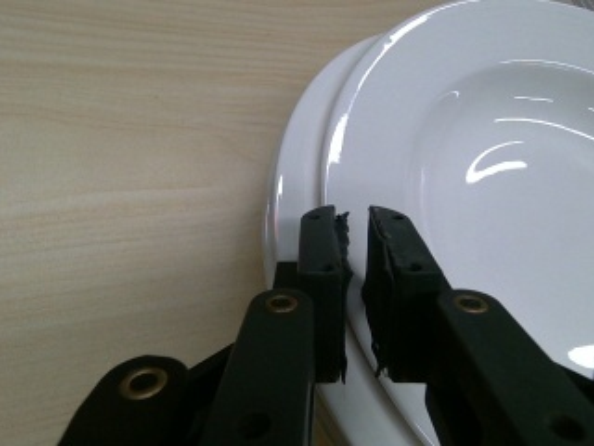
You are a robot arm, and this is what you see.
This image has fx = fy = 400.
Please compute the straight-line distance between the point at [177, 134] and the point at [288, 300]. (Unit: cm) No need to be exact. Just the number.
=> 12
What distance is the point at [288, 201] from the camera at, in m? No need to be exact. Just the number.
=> 0.12
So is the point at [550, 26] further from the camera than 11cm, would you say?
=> yes
